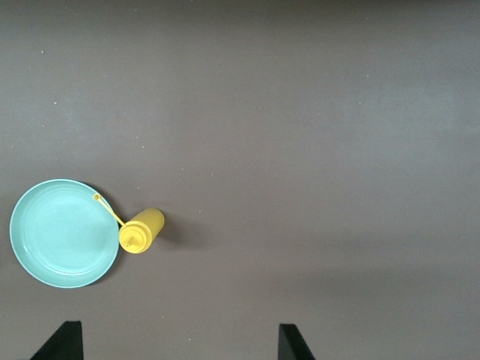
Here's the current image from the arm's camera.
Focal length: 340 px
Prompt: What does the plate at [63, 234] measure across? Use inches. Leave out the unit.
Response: 7.2

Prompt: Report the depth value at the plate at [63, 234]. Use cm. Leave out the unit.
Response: 60.9

